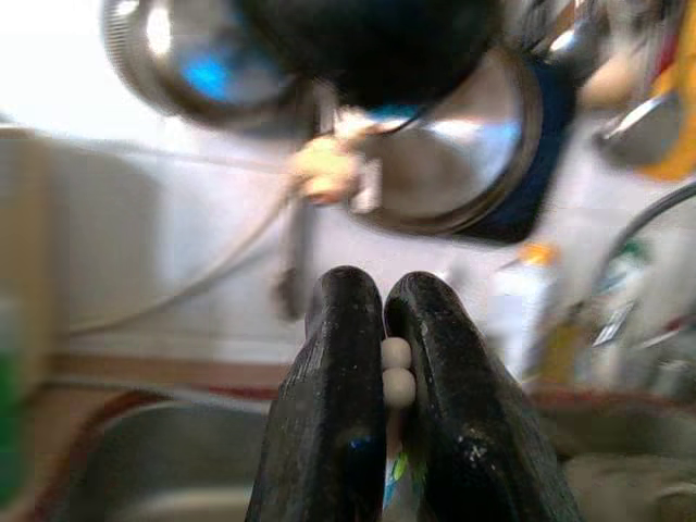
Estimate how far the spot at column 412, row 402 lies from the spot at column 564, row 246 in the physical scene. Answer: 0.691 m.
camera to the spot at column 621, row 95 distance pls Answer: 0.567 m.
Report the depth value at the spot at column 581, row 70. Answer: 0.545 m.
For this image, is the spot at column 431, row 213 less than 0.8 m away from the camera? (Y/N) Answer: Y.
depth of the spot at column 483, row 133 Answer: 0.509 m.
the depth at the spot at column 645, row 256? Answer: 0.654 m.
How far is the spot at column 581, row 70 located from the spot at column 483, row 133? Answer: 0.166 m.
